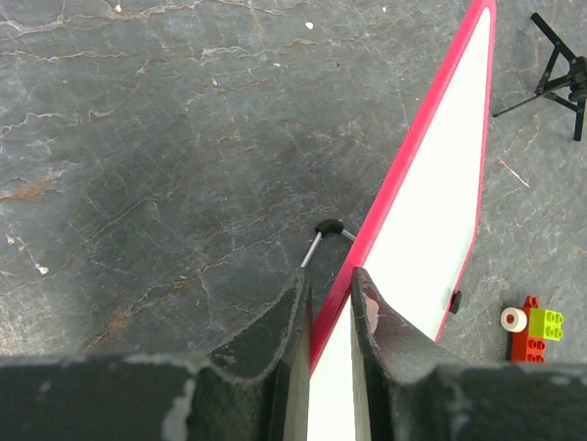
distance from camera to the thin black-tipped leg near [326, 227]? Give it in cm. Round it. It's roughly 37 centimetres from the lens.
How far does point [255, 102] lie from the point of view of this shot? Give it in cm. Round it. Somewhere near 35 centimetres.
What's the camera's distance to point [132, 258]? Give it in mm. That's 302 millimetres.
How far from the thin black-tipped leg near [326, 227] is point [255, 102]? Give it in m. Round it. It's about 0.12 metres.
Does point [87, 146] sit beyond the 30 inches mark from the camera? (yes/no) No
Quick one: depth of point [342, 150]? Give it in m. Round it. Roughly 0.39 metres from the viewpoint.
